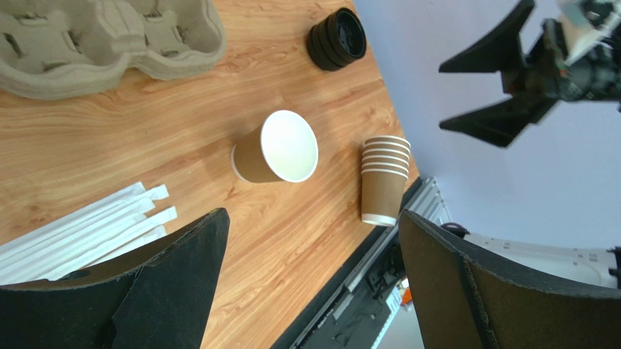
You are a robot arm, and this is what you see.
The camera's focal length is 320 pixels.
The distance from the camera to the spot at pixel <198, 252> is 0.110m.
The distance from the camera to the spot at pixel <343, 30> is 0.561m.
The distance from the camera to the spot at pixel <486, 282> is 0.074m.
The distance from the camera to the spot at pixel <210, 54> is 0.348m.
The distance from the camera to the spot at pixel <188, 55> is 0.328m.
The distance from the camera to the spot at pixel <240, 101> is 0.452m.
